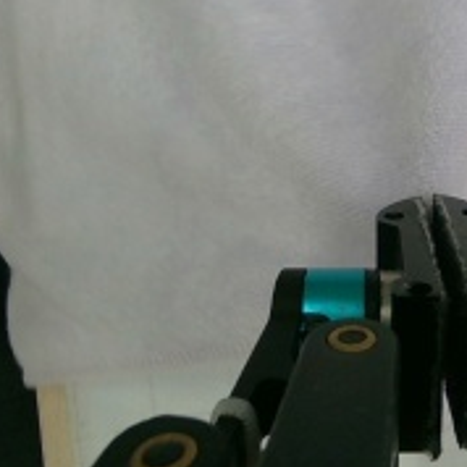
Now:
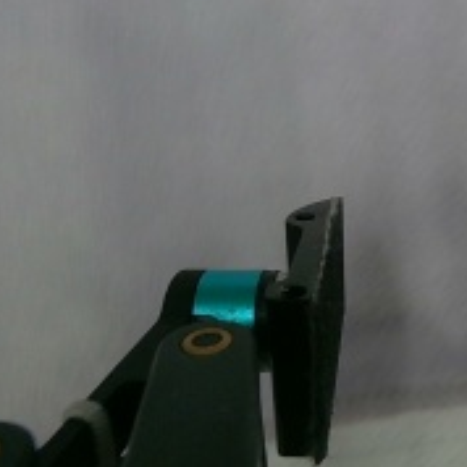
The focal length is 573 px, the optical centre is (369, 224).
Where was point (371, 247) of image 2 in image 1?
hidden
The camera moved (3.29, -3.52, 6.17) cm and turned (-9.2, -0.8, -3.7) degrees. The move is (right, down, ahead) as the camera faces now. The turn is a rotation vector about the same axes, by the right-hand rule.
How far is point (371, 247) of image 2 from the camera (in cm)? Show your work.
In image 1: hidden, so can't triangulate
Estimated depth ≈ 12.7 cm
